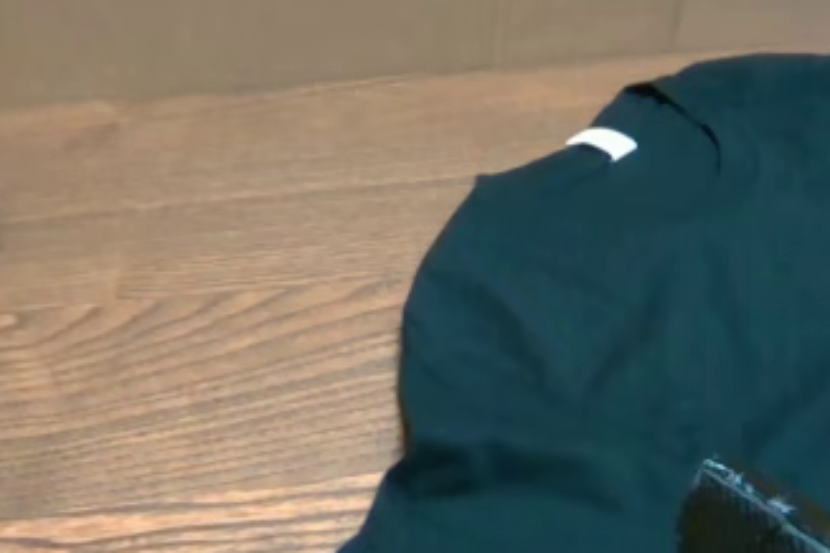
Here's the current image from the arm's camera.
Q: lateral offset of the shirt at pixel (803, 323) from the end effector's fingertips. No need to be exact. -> 0.22 meters to the right, more or less.
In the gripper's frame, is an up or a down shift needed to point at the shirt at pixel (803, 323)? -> Move the gripper down.
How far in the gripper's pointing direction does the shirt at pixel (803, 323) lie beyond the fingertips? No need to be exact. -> Estimated 0.23 meters.
